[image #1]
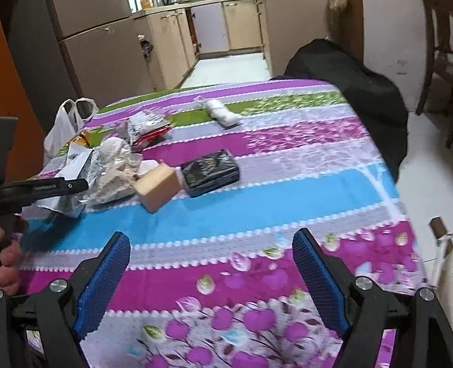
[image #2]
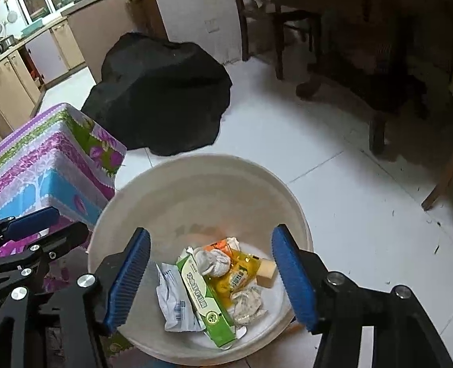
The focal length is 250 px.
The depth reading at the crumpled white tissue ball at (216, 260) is 38 cm.
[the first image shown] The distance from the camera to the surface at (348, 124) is 35 cm.
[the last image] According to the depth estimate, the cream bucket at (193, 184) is 34 cm from the camera.
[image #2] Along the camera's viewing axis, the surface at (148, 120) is 105 cm out.
